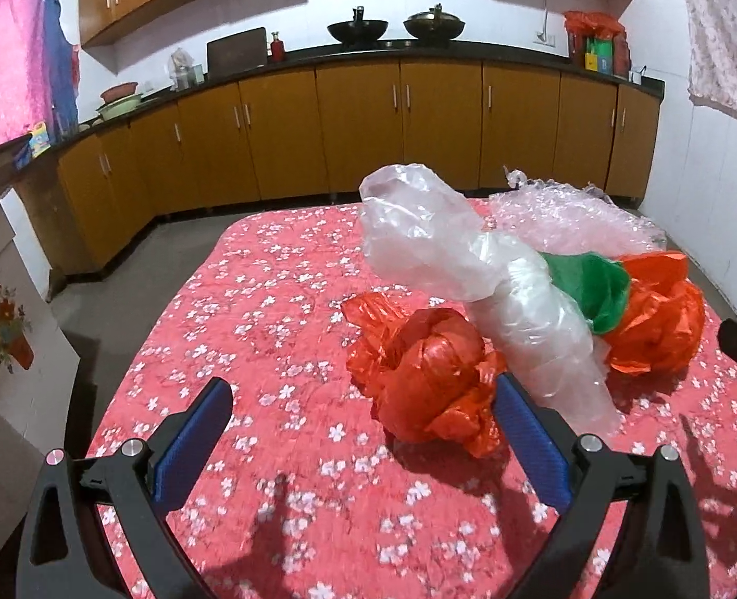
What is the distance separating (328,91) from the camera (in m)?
1.225

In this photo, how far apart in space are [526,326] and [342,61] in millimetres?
1475

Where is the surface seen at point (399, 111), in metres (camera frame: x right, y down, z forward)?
(0.146, -0.853, 1.276)

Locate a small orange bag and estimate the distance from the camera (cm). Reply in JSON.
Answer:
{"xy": [421, 376], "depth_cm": 11.6}

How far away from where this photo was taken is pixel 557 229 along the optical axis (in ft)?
0.762

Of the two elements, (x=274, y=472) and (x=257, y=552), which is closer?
(x=257, y=552)

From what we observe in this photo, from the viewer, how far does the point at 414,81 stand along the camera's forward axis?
117.8 cm

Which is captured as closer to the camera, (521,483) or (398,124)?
(521,483)

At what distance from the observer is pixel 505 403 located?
9.9 centimetres

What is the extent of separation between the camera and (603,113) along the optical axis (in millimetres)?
1118

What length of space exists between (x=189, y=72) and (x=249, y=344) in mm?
2111

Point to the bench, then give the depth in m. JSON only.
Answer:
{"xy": [270, 281], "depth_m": 0.276}

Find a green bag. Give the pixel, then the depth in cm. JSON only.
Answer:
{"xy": [590, 281], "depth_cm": 13.0}

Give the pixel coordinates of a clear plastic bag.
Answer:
(494, 286)

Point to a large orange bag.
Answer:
(656, 318)

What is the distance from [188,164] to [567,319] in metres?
1.859

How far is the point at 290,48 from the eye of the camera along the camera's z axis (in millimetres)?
1466

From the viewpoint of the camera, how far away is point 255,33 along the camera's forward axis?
4.494 ft

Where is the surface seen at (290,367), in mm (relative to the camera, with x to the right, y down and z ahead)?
(-50, 44, 200)

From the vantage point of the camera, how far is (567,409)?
0.126 metres

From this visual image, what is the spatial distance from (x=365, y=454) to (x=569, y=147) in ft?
5.784

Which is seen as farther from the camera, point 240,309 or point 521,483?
point 240,309
